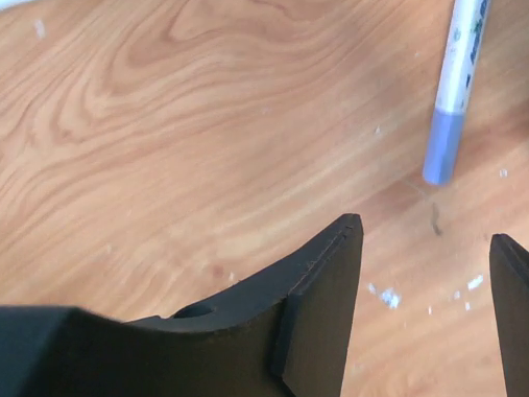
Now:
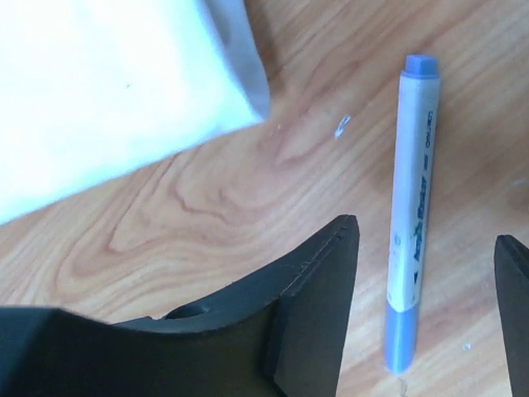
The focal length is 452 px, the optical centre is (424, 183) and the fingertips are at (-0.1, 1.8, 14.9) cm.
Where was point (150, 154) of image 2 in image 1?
out of view
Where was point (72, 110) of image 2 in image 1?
out of view
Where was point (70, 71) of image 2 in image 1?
out of view
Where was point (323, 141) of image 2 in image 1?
out of view
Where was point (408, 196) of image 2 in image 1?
out of view
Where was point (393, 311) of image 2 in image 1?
[441, 115]
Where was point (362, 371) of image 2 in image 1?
[398, 192]
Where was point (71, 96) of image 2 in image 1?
out of view
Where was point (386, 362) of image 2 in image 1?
[426, 173]
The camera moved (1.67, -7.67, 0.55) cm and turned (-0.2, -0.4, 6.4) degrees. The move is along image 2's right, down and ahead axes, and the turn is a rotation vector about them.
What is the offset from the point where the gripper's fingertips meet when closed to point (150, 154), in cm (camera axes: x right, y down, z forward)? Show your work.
Match in image 1: out of view, so can't triangulate
Estimated depth ≈ 14.4 cm
Right of the camera = (x - centre x) * depth / focal length = (150 - 424) * 14.4 / 452 = -8.7 cm
Down from the camera = (y - centre y) * depth / focal length = (154 - 183) * 14.4 / 452 = -0.9 cm
From the fingertips = (right, down, depth) - fingertips = (-8.7, -0.9, 14.4) - (-0.1, 1.8, 14.9) = (-8.6, -2.7, -0.5) cm
Between the fingers? no
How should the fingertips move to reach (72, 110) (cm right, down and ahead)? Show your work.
Match in image 1: out of view, so can't triangulate
Estimated depth ≈ 13.6 cm
Right of the camera ≈ -10.8 cm
Down from the camera ≈ -2.2 cm
From the fingertips = (right, down, depth) - fingertips = (-10.8, -2.2, 13.6) - (-0.1, 1.8, 14.9) = (-10.7, -4.0, -1.3) cm
Between the fingers? no
